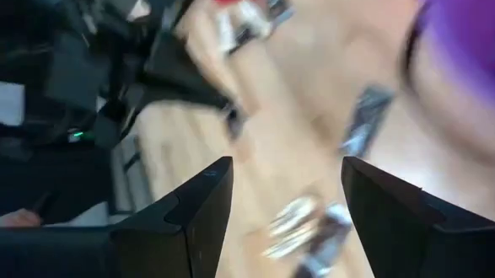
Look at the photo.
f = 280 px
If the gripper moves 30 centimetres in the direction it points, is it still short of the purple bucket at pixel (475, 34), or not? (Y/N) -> N.
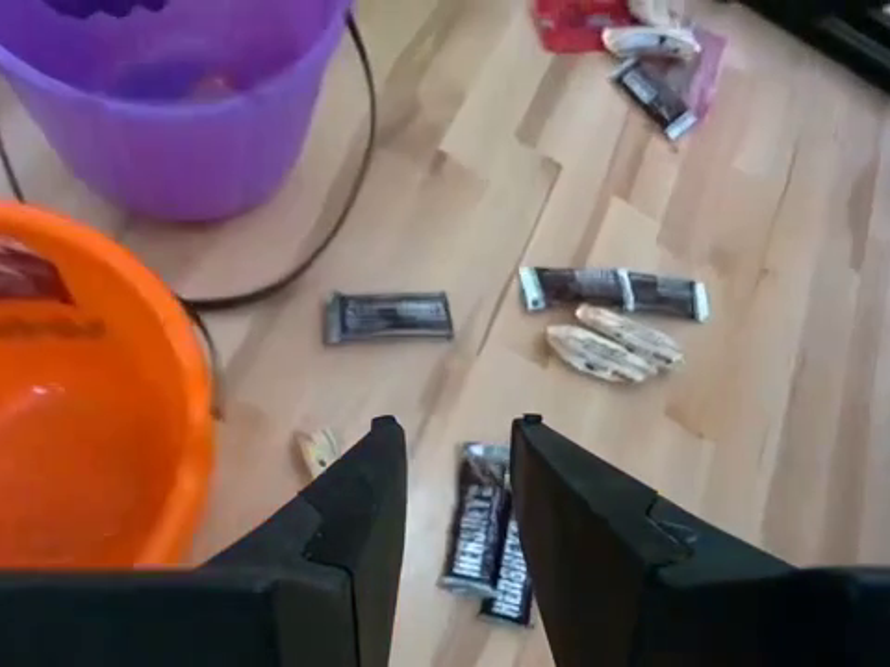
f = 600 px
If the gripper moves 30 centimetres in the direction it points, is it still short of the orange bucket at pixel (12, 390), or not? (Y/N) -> N.
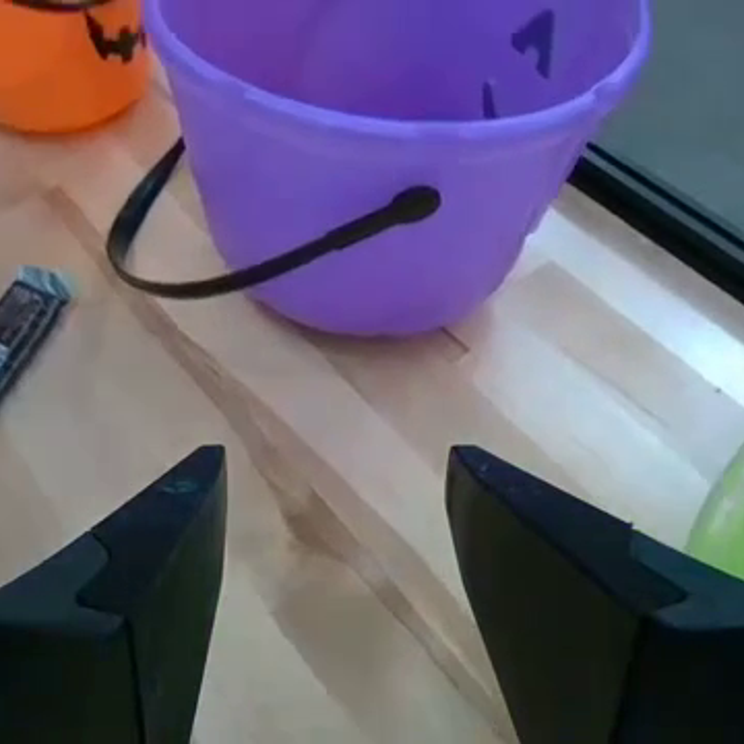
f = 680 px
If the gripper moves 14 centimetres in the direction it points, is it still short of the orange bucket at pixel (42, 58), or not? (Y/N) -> Y.
